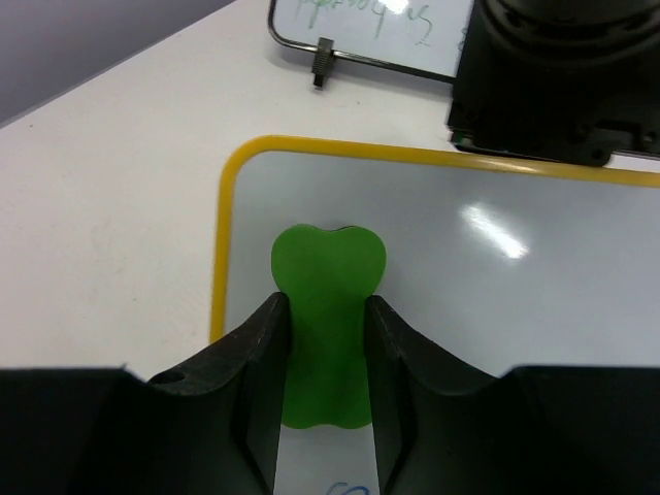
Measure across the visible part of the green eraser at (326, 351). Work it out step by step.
True span ≈ 6.7 cm
Edges: (325, 422), (329, 231)
Span in pixels = √((329 - 325)² + (422 - 231)²) = 191 px
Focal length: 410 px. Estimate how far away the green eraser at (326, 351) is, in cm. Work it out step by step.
Depth = focal length · true span / span in pixels = 410 · 6.7 / 191 = 14.4 cm
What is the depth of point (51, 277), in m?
0.27
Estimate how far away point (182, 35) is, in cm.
39.6
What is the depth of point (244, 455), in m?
0.06
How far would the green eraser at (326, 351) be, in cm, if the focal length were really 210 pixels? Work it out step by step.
Depth = focal length · true span / span in pixels = 210 · 6.7 / 191 = 7.4 cm
